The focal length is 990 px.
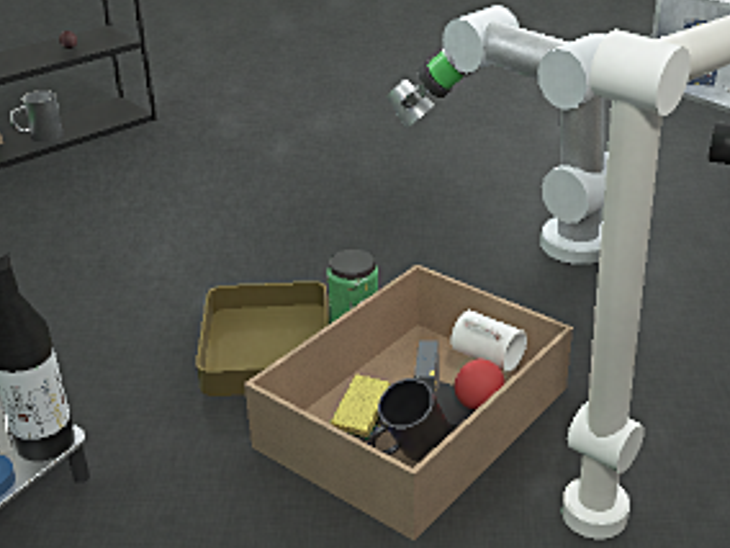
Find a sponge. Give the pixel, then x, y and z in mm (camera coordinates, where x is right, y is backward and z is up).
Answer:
(361,407), at (-5, -1418, -192)

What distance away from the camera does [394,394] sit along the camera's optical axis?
1369mm

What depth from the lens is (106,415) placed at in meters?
1.540

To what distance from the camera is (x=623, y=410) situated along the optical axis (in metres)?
1.191

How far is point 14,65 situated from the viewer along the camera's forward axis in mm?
2249

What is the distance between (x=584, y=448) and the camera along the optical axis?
123.6cm

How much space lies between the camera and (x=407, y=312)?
167.2 cm

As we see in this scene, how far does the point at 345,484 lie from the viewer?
4.424ft

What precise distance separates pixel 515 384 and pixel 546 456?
0.412 ft

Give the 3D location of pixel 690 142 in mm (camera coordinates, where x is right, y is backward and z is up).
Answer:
(778, -2318, 314)

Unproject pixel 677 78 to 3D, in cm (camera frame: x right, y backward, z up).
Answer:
(30.2, -93.9, 18.9)

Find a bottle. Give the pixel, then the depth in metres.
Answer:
[24, 366], 1.267 metres

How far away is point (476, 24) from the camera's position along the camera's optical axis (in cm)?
193.1

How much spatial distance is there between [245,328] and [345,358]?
233mm
